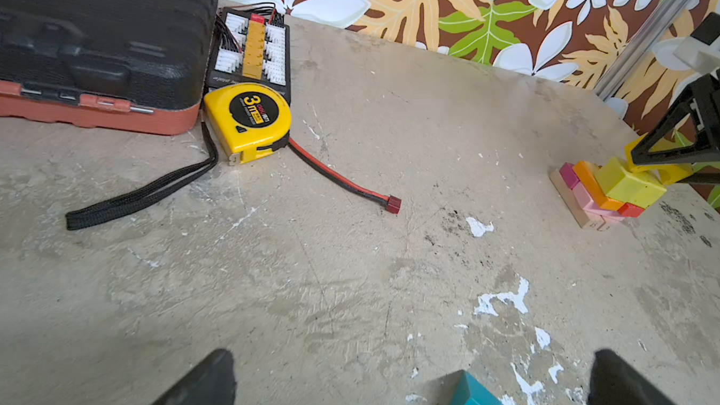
Q: If this photo were turned upside down, which would then appear higher in it: the yellow block at x=636, y=188 or the tape measure?
(A) the yellow block
(B) the tape measure
A: A
Q: Would pulling the tape measure to the right bring it closer to the centre of the photo?
(A) no
(B) yes
A: B
